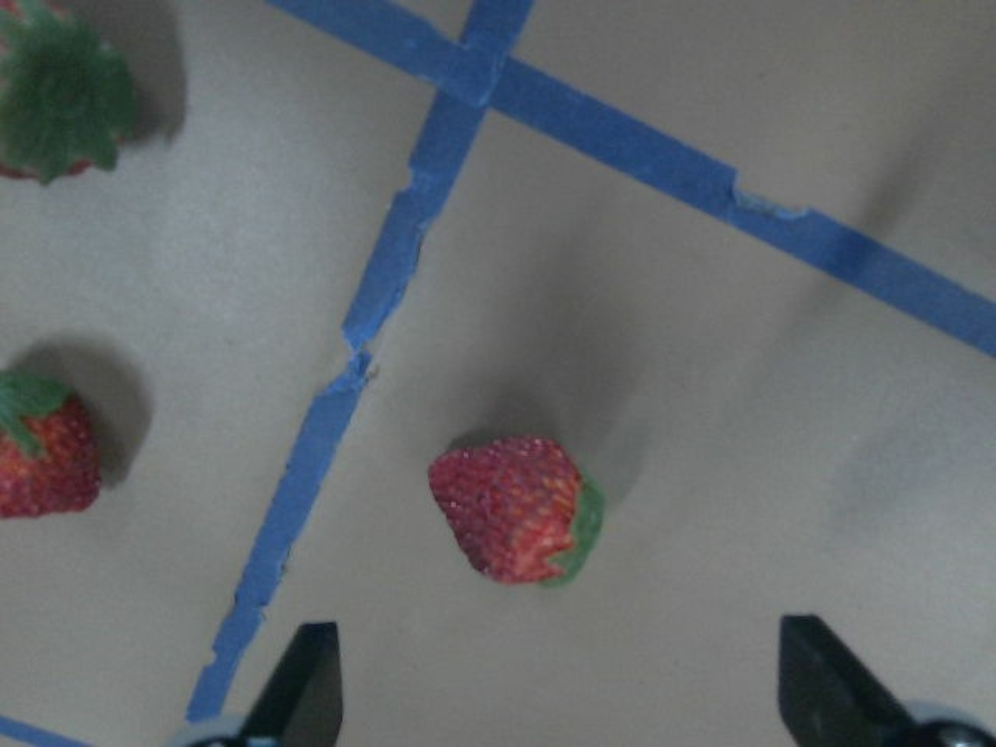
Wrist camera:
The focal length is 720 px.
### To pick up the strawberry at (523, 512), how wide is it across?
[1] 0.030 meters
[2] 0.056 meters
[1] 0.030 meters

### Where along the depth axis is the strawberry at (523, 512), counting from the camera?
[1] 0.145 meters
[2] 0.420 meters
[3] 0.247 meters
[1] 0.145 meters

